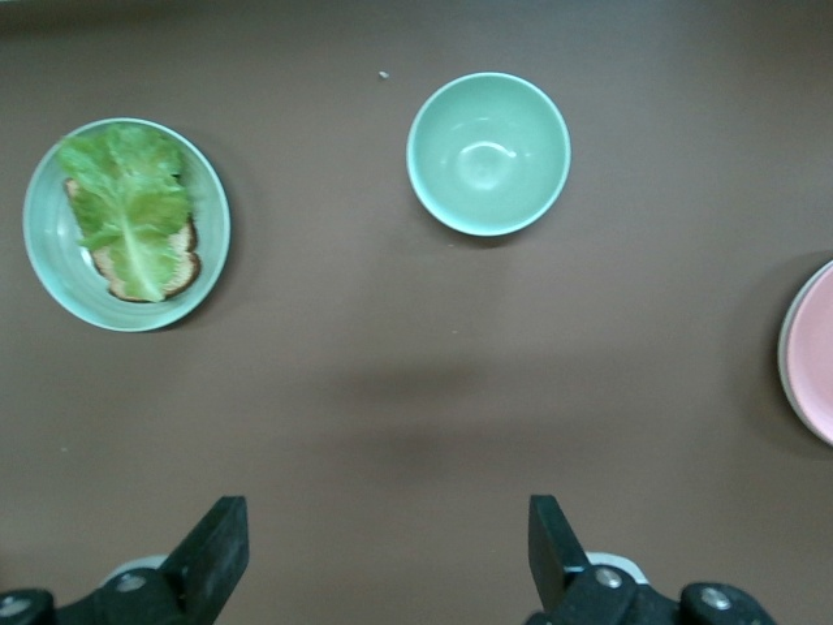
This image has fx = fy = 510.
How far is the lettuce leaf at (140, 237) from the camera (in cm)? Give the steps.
True size ≈ 16.8 cm
Edge pixels: (111, 127), (157, 301)
Size in the image = √((157 − 111)² + (301 − 127)²) = 180 px
Distance = focal length × true size / size in the image = 510 × 16.8 / 180 = 47.6 cm
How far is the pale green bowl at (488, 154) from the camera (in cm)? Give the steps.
True size ≈ 13.5 cm
Edge pixels: (406, 154), (570, 154)
Size in the image = 570 − 406 = 164 px
Distance = focal length × true size / size in the image = 510 × 13.5 / 164 = 42.0 cm
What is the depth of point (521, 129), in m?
0.44
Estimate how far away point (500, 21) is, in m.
0.46
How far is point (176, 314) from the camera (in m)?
0.47
